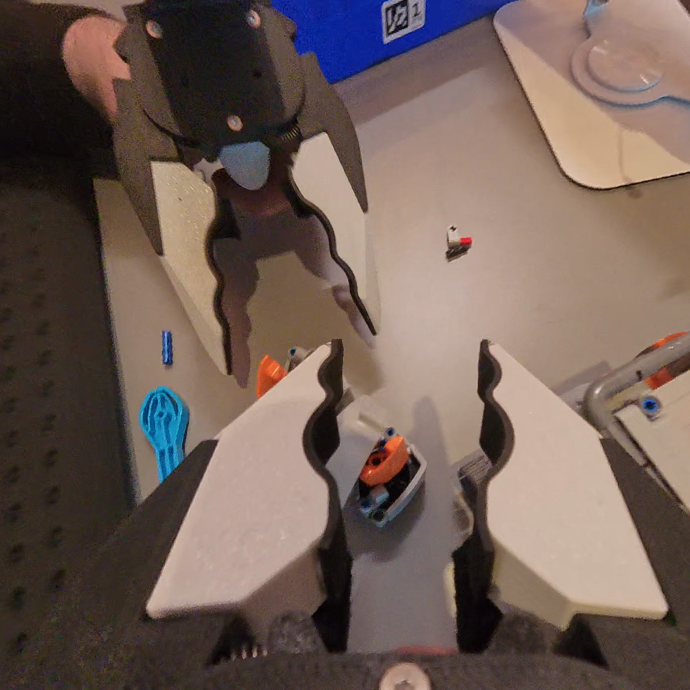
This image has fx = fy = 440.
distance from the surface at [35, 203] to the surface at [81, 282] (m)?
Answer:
0.079 m
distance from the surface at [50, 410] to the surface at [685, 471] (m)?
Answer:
0.316 m
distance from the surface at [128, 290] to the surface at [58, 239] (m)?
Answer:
0.055 m
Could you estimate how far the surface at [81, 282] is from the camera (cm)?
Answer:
32.9 cm
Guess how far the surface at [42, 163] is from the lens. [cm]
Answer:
38.7 cm
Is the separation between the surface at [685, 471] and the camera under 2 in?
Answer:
no
